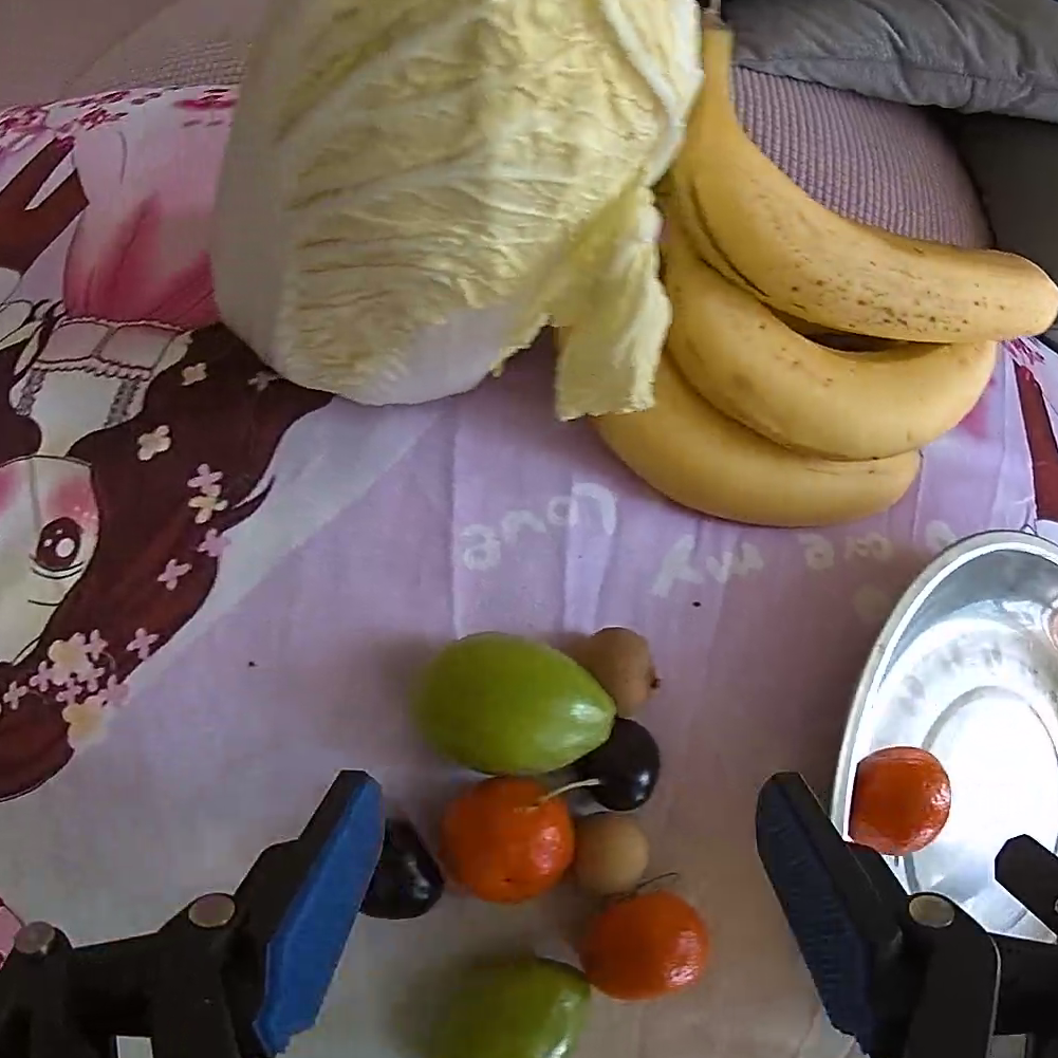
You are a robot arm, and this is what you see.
Prompt: In a left-to-right mirrored copy of this picture, which half holds the orange at (899, 796): left or right?
Response: left

Prompt: Which side should I shove the orange at (899, 796) from, left or right, so it slides out of the frame across the closer side edge?
Response: left

